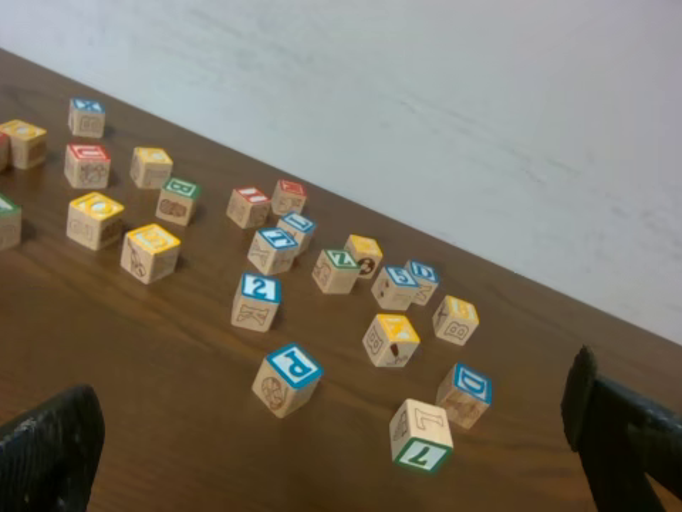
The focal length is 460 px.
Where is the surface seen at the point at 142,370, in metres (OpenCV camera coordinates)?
(-0.125, 0.072, 0.285)

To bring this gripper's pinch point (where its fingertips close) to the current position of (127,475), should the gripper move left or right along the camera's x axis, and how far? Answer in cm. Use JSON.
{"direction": "left", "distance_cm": 10.6}

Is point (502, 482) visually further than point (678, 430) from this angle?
Yes

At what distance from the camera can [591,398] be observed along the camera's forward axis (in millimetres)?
89

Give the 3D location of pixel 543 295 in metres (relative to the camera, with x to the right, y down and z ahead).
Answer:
(0.267, 0.052, 0.615)

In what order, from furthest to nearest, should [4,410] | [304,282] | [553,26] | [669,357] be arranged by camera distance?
[669,357]
[553,26]
[304,282]
[4,410]

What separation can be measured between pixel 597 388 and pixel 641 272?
633 millimetres

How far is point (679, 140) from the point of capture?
53.4 cm

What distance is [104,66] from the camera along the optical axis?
59.3 cm

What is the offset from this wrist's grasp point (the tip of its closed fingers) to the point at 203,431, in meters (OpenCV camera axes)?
(-0.078, 0.069, 0.173)

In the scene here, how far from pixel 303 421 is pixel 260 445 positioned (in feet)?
0.117

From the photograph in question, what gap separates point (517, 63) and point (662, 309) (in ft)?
1.286

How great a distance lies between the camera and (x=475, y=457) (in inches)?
13.29

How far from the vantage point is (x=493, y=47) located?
0.520m

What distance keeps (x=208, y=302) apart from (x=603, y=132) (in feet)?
1.590

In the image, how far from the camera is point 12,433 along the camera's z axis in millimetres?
69

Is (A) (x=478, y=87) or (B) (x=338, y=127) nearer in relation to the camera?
(A) (x=478, y=87)

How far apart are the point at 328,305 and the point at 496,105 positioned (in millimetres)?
322

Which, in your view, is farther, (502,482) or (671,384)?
(671,384)

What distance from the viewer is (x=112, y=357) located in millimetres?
283

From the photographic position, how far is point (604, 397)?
86mm

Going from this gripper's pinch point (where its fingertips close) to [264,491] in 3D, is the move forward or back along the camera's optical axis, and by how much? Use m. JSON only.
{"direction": "forward", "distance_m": 0.159}

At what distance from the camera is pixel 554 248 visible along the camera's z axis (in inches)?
24.34

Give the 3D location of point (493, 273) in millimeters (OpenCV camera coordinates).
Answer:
(200, 23, 611)

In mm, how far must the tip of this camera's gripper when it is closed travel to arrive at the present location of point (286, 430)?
213

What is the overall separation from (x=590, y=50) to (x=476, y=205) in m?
0.211

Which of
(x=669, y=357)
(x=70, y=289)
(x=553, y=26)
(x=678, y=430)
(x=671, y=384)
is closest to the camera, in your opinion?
(x=678, y=430)
